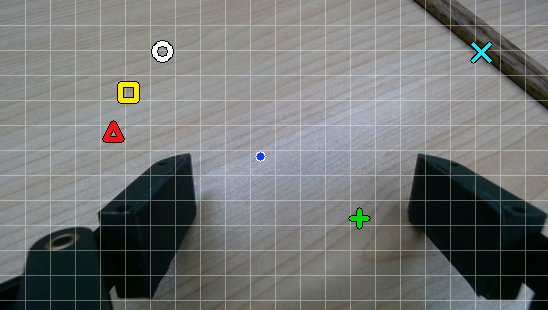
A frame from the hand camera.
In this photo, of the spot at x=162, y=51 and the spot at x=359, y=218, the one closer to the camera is the spot at x=359, y=218.
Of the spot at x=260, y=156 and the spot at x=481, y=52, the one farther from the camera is the spot at x=481, y=52.
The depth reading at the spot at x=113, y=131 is 4.7 in.
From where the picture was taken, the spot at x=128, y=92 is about 5.1 in away.
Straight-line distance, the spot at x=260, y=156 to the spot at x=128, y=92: 2.8 in.
